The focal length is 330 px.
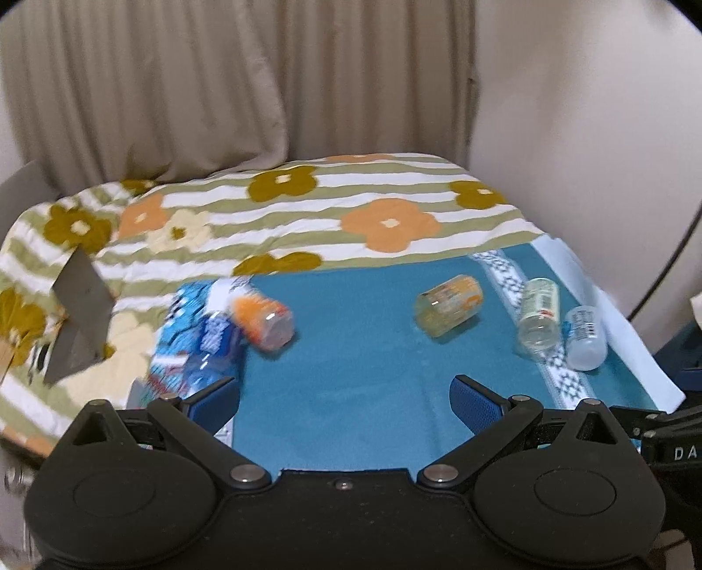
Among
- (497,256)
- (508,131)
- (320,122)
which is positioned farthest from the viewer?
(320,122)

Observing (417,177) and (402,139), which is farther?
(402,139)

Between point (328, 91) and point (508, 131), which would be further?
point (328, 91)

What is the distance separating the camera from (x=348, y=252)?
85.0 centimetres

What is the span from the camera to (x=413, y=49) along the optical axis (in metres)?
1.09

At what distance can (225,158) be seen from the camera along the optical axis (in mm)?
1290

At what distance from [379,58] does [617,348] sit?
1385mm

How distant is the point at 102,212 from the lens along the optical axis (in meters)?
1.05

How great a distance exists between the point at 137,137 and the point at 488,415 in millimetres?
1640

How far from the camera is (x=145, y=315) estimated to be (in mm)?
710

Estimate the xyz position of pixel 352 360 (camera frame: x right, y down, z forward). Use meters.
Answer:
(0.009, 0.069, 0.397)

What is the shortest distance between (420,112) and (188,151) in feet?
3.57

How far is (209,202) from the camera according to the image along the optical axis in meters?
1.07

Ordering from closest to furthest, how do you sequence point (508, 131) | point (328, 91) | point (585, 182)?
point (585, 182)
point (508, 131)
point (328, 91)

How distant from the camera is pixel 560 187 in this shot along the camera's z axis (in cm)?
88.3

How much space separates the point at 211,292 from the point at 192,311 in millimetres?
44

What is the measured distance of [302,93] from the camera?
1196 mm

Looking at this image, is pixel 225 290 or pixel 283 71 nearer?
pixel 225 290

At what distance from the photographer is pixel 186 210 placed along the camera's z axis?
1.05 metres

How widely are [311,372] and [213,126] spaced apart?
1260 mm

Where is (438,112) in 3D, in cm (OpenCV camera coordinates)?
(44.8, -91.8, 132.2)

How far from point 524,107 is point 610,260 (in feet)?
2.08

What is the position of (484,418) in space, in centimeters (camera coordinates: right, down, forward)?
(5.1, 4.2, 10.8)
